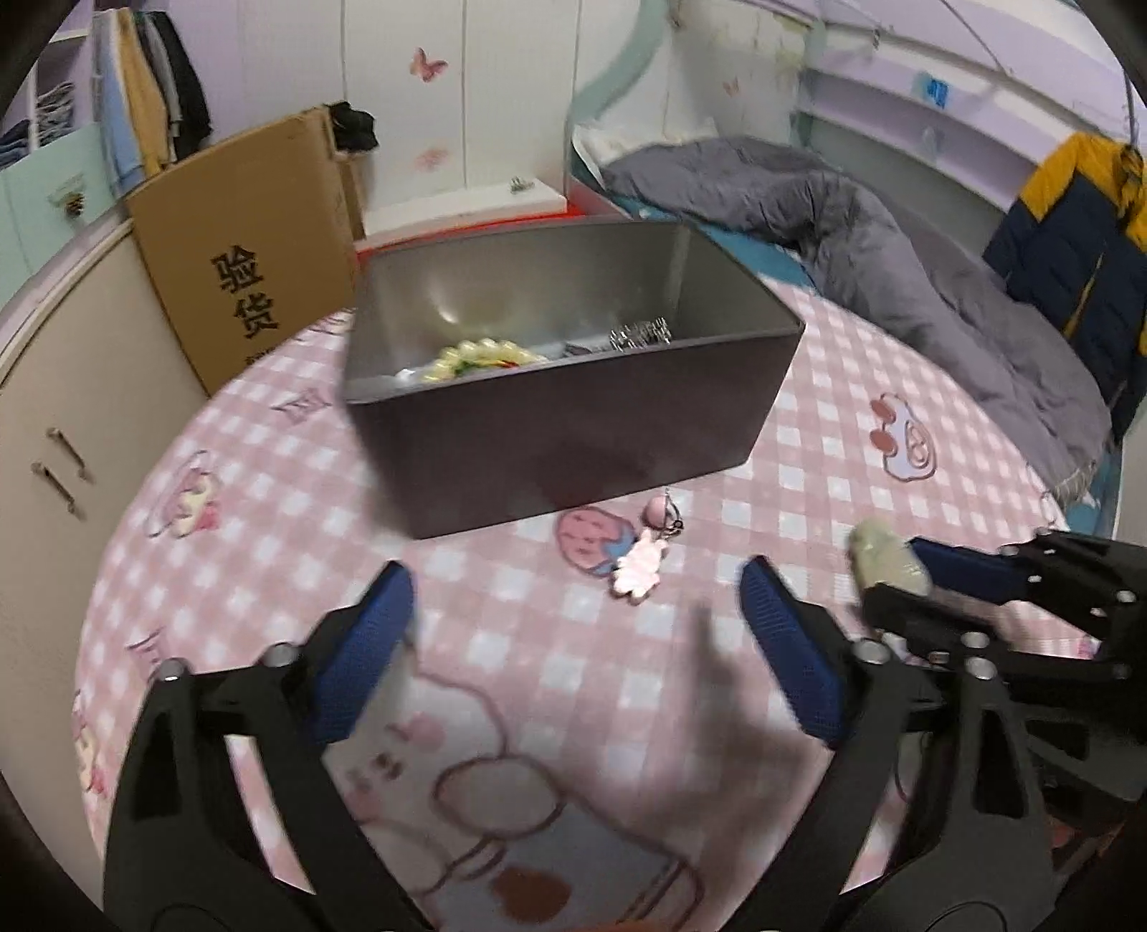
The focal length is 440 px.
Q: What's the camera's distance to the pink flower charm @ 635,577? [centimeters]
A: approx. 13.7 cm
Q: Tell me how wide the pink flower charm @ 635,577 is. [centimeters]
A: approx. 1.4 cm
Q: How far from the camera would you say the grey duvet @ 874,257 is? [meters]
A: approx. 0.666 m
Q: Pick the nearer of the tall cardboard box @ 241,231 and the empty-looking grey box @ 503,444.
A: the empty-looking grey box
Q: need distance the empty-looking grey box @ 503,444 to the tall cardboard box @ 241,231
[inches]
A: approx. 35.5 in
